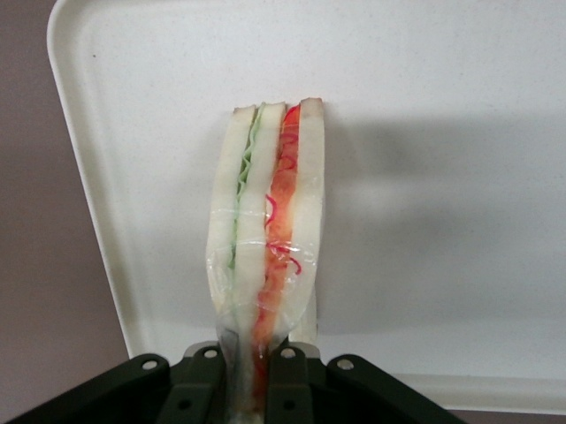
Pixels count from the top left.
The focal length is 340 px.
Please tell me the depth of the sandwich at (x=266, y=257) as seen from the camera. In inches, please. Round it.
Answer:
6 in
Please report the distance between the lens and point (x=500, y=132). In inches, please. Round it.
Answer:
7 in
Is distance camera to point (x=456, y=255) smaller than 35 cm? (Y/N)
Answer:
Y
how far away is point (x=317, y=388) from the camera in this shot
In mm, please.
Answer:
107 mm
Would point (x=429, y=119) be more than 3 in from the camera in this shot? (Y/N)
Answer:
Y
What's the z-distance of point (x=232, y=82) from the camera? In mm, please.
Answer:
185 mm
